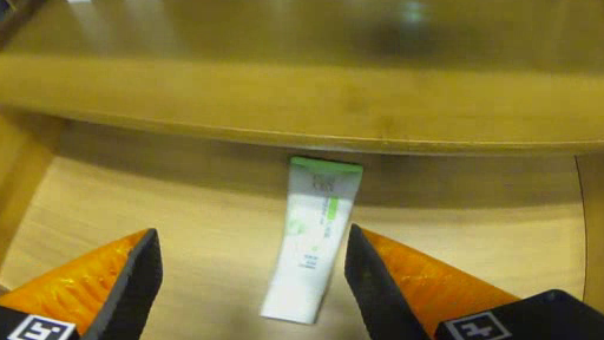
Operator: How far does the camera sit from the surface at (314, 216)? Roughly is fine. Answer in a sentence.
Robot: From the viewpoint of this photo, the surface at (314, 216) is 27 cm away.
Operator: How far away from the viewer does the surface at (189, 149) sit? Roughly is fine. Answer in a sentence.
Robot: Relative to the camera, the surface at (189, 149) sits at a depth of 32 cm.
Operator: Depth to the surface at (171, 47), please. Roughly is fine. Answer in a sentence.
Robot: Looking through the camera, the surface at (171, 47) is about 23 cm away.
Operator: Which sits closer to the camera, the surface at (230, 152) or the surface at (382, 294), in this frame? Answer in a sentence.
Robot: Comparing how far the surface at (230, 152) and the surface at (382, 294) are from the camera, the nearer is the surface at (382, 294).
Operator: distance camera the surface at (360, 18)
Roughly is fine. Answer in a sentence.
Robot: The surface at (360, 18) has a depth from the camera of 23 cm.
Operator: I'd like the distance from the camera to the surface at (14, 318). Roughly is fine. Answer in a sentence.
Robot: The distance between the lens and the surface at (14, 318) is 7 cm.
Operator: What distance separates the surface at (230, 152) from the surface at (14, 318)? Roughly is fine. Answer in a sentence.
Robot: Going straight from the surface at (230, 152) to the surface at (14, 318) covers 26 cm.
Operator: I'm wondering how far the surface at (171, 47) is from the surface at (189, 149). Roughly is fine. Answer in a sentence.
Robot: From the surface at (189, 149) to the surface at (171, 47) it is 12 cm.
